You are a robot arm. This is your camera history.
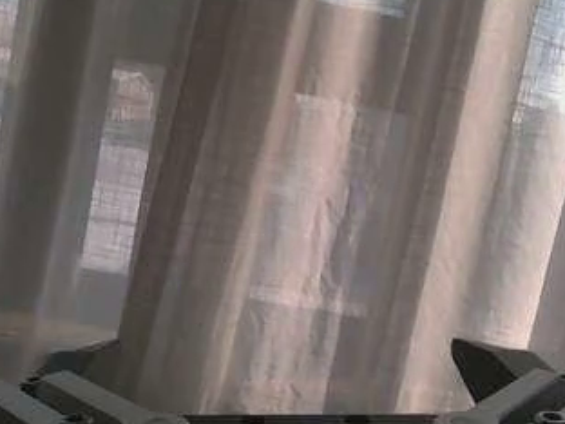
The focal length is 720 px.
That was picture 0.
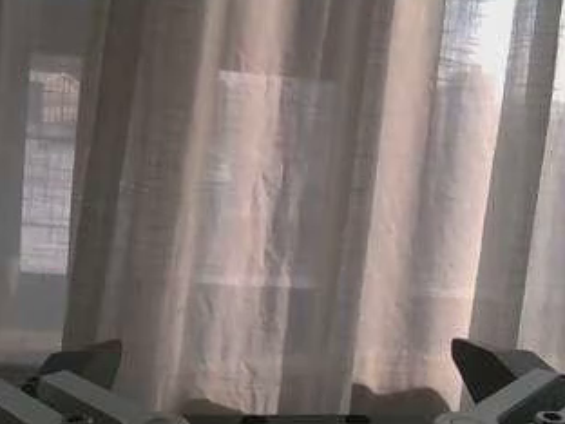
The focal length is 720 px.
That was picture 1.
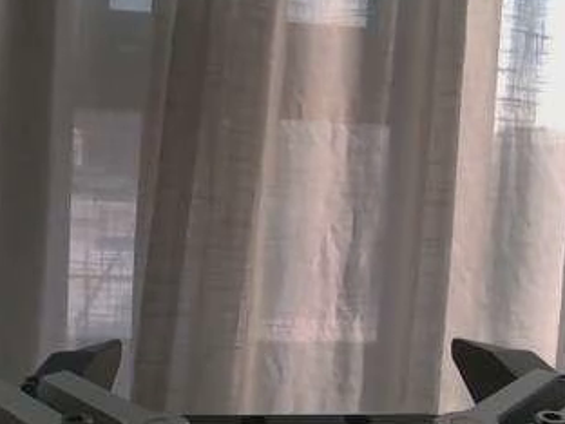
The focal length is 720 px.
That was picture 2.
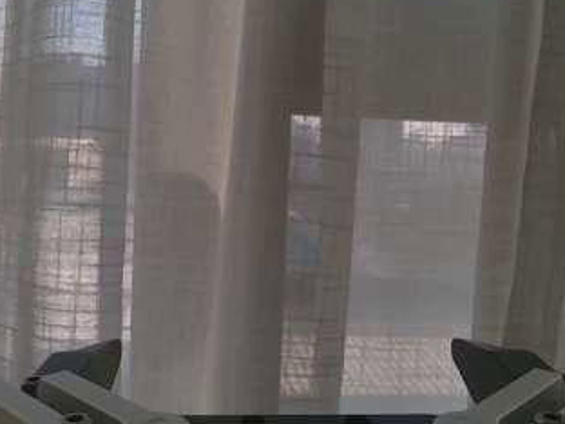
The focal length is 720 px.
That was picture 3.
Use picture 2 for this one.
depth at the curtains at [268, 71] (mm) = 748
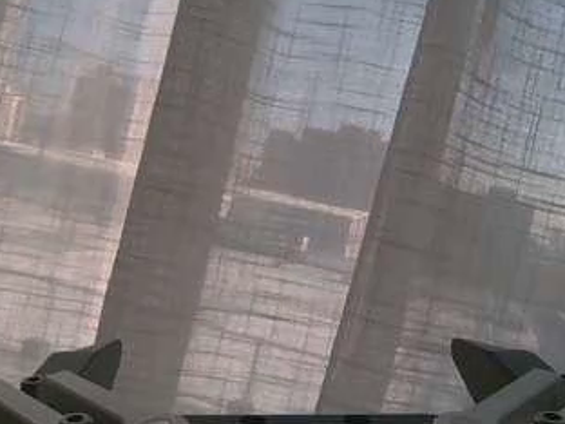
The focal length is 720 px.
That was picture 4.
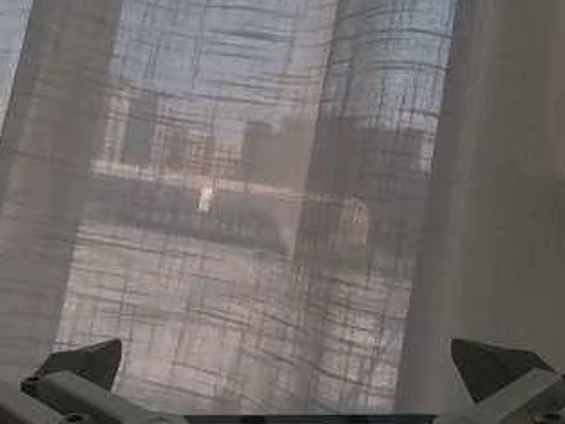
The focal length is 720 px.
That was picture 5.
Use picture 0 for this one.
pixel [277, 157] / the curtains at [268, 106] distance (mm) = 63
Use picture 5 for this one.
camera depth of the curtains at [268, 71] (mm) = 449
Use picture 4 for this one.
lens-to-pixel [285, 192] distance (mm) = 441
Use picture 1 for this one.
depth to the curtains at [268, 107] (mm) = 828
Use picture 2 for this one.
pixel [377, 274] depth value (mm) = 812
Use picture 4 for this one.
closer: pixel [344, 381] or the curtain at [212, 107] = pixel [344, 381]
